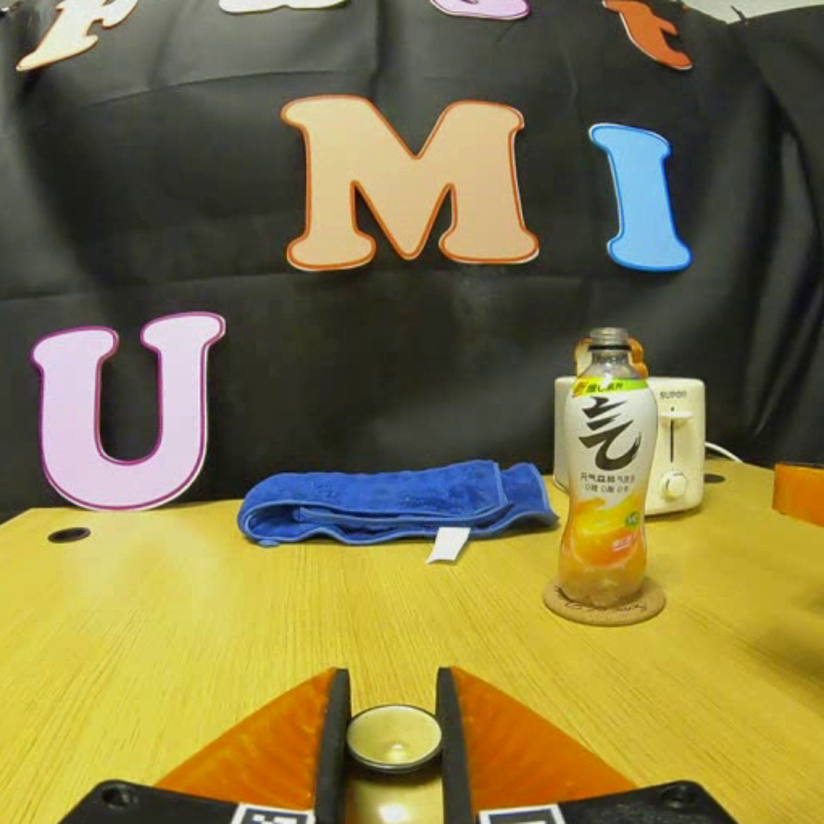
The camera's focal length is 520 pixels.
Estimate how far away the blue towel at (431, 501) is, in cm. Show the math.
Real size ≈ 34.5 cm
Edges: (238, 515), (546, 493)
Size in pixels = sqrt((546 - 238)^2 + (515 - 493)^2) = 309 px
Depth = focal length * real size / size in pixels = 520 * 34.5 / 309 = 58.1 cm
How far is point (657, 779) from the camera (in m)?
0.147
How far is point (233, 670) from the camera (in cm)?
26.4
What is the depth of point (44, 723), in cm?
18.4
